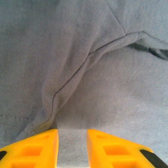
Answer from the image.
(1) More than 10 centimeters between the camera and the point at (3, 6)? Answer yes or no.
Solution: no
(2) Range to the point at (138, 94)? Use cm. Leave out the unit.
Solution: 10.1
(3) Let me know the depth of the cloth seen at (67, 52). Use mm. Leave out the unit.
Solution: 78
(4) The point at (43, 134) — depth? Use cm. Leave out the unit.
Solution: 7.8
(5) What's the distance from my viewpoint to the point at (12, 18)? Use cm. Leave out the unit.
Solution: 6.9
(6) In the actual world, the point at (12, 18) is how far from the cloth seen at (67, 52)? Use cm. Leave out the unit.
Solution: 3.4
